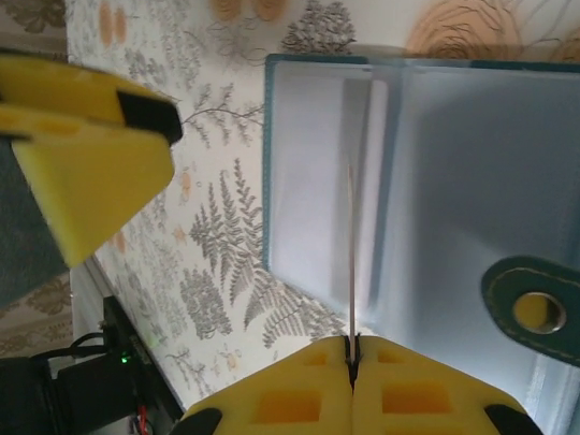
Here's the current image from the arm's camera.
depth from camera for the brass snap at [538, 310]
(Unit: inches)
Its depth is about 3.4in.
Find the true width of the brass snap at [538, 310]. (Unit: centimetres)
It measures about 1.0cm.
